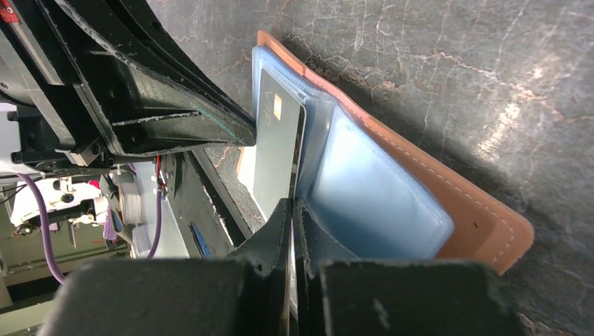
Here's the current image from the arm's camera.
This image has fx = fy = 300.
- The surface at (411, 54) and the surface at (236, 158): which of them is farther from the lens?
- The surface at (236, 158)
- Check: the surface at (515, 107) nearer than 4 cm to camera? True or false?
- False
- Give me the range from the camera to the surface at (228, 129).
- 17.5 cm
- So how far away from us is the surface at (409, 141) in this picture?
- 10.4 cm
